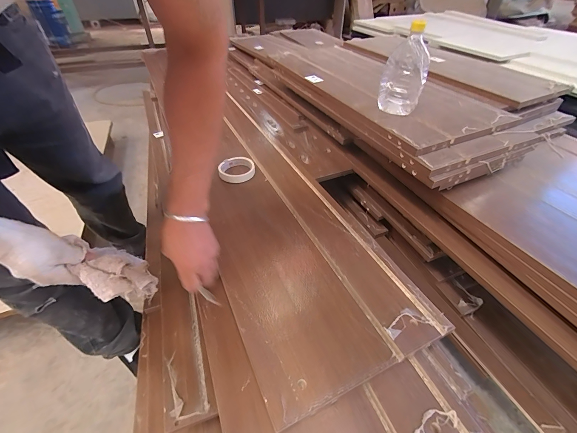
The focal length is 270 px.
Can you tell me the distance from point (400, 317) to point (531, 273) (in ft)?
0.947

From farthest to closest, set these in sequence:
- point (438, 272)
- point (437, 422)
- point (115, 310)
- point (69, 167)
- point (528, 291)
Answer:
1. point (438, 272)
2. point (115, 310)
3. point (69, 167)
4. point (528, 291)
5. point (437, 422)

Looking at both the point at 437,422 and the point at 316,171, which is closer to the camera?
the point at 437,422

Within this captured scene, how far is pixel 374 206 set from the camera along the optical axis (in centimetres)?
84.6

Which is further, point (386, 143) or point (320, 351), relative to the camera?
point (386, 143)

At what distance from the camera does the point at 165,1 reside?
30.5cm

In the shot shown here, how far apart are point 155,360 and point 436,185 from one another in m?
0.703

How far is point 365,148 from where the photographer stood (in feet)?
2.680

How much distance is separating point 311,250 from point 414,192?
1.146ft

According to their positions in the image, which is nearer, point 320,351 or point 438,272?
point 320,351

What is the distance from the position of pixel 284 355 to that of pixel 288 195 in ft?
1.198

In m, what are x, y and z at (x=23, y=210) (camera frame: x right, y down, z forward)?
(-0.466, -0.011, 0.482)

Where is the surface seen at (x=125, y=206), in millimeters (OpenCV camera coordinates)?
(-500, -32, 838)

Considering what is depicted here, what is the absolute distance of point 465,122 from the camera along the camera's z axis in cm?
67.4

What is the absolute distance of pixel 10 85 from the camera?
433mm

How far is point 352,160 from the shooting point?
84.4 centimetres

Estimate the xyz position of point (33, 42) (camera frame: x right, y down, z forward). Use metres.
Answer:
(-0.425, -0.291, 0.457)

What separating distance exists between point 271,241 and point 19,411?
74.0cm

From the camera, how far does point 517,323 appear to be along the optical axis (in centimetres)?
66.5

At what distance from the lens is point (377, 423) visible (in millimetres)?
349

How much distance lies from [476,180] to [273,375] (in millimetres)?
651

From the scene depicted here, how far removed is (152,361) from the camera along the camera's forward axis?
0.588 meters

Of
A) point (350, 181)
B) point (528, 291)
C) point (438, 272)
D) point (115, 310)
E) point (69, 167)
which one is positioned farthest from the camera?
point (350, 181)
